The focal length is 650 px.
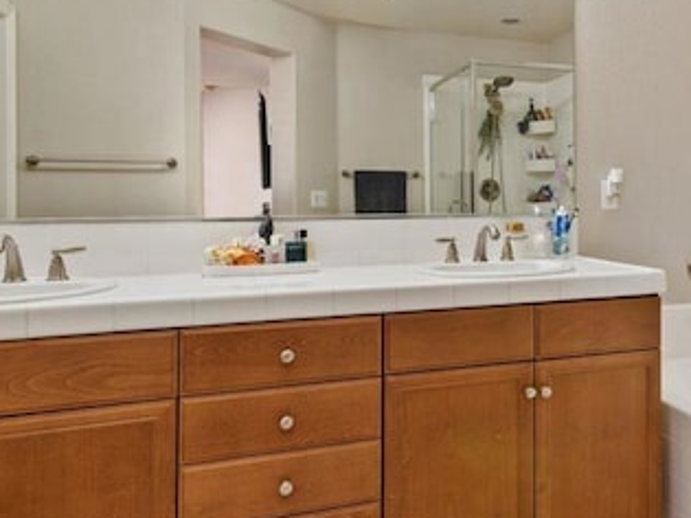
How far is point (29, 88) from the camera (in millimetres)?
1960

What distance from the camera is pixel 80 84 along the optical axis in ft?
6.47

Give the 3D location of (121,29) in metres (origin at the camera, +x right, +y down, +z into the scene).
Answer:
(-0.62, -0.66, 1.98)

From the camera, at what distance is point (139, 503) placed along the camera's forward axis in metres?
1.56

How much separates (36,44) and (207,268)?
2.52ft

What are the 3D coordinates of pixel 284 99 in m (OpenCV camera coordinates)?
(-0.18, -0.50, 2.09)

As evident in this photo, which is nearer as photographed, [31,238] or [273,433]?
[273,433]

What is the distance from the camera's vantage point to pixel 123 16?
1.97 metres

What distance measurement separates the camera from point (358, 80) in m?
2.14

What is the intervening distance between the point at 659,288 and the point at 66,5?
1852mm

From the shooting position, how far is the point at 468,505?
1.70m

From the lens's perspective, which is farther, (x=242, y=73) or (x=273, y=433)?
(x=242, y=73)

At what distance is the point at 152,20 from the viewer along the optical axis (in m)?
1.98

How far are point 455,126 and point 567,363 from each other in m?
0.91

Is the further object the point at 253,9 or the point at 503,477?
the point at 253,9

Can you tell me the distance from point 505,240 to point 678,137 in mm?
844

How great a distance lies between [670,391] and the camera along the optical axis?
2026mm

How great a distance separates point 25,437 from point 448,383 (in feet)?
2.95

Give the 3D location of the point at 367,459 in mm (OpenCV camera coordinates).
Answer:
(69, 479, 1646)

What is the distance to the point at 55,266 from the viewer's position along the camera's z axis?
6.29ft

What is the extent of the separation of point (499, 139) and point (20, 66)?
1.44 metres
